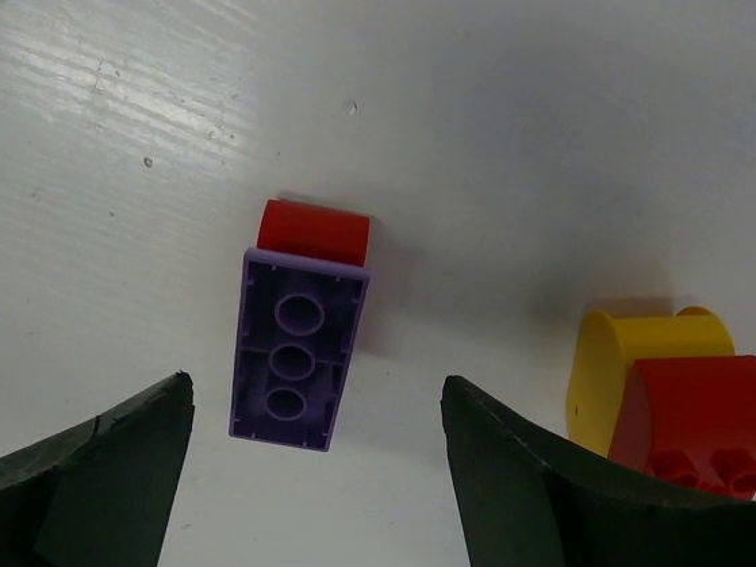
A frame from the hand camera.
> If detections are sorted by top-left-origin y in ascending order, which comes first, the purple brick near (294, 348) or the red brick near (315, 232)?
the red brick
> If the photo were read like a map with north at the top, which of the red brick near (315, 232) or the purple brick near (294, 348) would be further north?
the red brick
